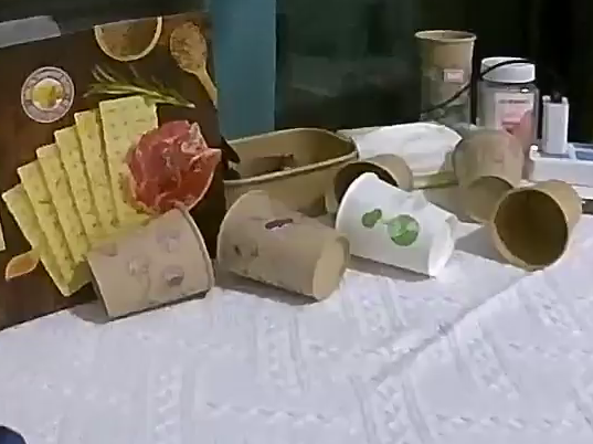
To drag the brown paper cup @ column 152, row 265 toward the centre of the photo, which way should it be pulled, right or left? right
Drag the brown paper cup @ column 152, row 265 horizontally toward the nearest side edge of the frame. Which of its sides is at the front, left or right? left
